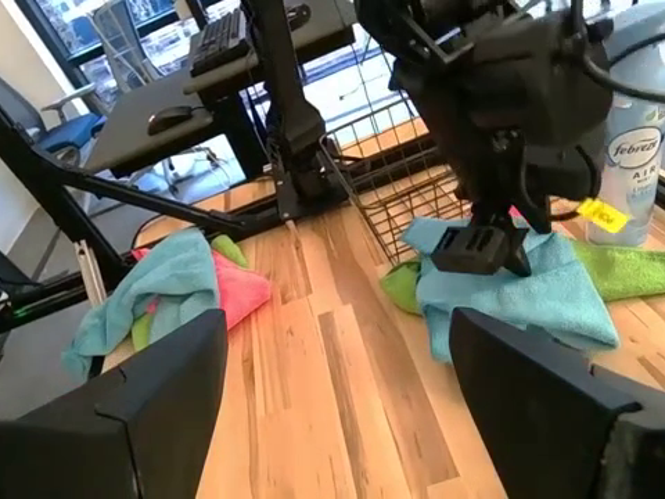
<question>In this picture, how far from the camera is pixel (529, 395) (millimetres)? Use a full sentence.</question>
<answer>Pixel (529, 395) has a depth from the camera of 77 millimetres.</answer>
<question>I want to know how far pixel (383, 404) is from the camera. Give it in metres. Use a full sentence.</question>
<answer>The camera is separated from pixel (383, 404) by 0.445 metres.</answer>
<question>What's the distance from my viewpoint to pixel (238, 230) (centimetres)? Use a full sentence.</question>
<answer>The depth of pixel (238, 230) is 73.2 centimetres.</answer>
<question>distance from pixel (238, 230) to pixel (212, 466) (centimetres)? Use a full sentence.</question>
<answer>Between pixel (238, 230) and pixel (212, 466), the distance is 38.1 centimetres.</answer>
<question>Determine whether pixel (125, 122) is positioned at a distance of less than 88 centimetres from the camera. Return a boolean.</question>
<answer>false</answer>
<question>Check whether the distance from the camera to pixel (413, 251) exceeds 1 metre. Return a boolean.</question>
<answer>false</answer>
